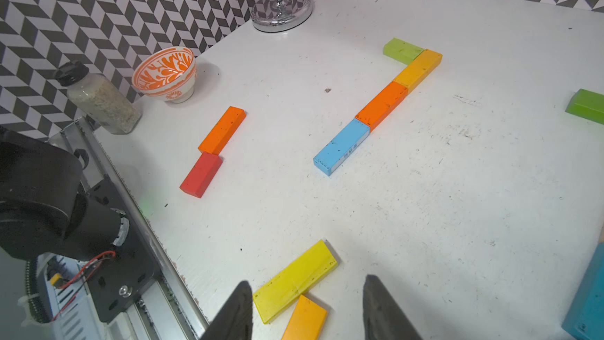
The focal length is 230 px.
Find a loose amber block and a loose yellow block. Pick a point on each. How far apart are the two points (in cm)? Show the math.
Loose amber block: at (301, 330), depth ≈ 21.2 cm
Loose yellow block: at (285, 286), depth ≈ 23.3 cm
Difference across the image ≈ 2.9 cm
Depth difference = 23.3 − 21.2 = 2.1 cm
Distance = √(difference across the image² + depth difference²) = √(2.9² + 2.1²) = 3.6 cm
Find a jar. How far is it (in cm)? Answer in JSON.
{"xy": [101, 100], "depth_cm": 37.2}
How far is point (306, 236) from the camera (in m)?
0.27
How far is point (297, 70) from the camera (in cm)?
43.7
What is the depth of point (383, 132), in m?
0.33
